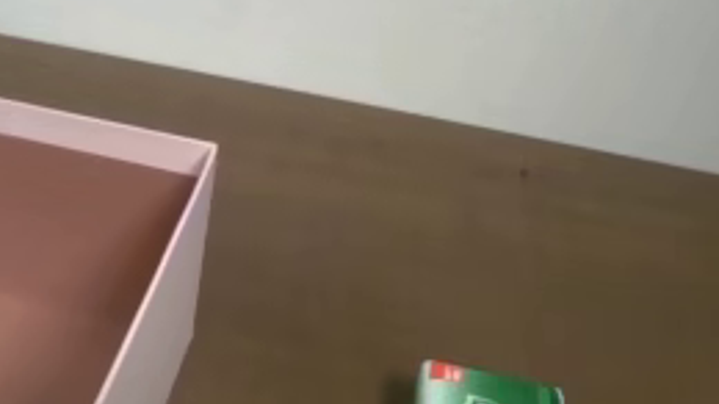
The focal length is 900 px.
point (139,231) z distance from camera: 13.6 in
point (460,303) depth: 17.5 in
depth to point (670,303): 19.1 in
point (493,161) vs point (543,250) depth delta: 3.4 in
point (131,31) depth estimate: 24.1 in
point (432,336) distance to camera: 16.4 in
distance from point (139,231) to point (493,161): 11.9 in
